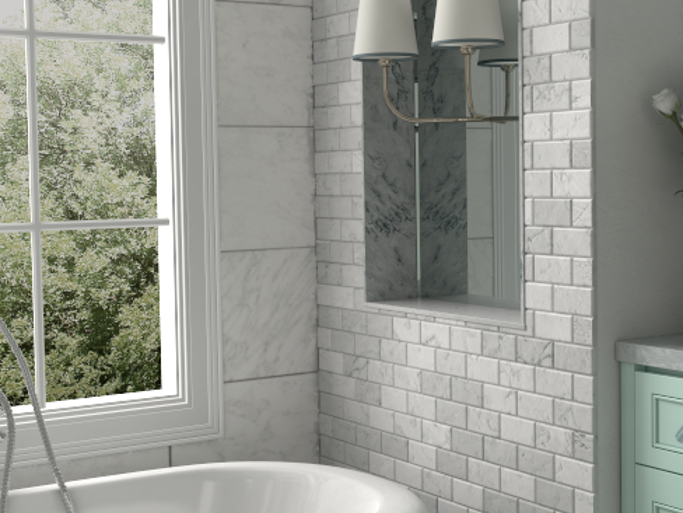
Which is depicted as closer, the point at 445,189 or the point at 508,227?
the point at 508,227

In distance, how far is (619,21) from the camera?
9.18ft

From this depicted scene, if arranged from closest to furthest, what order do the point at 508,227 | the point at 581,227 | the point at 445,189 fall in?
the point at 581,227
the point at 508,227
the point at 445,189

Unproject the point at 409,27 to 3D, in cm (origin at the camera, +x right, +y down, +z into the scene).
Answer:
(18, -62, 333)

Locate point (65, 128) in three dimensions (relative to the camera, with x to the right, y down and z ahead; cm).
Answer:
(-192, -89, 863)

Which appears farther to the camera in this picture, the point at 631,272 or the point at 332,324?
the point at 332,324

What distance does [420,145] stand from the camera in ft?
11.9

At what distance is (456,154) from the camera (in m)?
3.49

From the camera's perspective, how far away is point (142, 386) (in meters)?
9.03

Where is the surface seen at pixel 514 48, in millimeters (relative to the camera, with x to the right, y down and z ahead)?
(455, -548, 3255)

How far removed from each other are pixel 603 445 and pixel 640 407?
125 millimetres

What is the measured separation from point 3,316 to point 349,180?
5.40 m

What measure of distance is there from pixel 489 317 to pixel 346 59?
0.94 metres

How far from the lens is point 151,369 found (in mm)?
9070

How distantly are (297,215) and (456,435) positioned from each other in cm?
90

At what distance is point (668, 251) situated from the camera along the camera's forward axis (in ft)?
9.57

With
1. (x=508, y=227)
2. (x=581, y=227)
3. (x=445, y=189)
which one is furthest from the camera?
(x=445, y=189)

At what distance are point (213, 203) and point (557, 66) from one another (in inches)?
47.0

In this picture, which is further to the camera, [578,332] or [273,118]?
[273,118]

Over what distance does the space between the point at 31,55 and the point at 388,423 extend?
4.64 ft

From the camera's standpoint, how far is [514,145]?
3273 millimetres

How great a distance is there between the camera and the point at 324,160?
3746 millimetres

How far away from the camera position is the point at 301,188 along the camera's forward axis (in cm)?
377
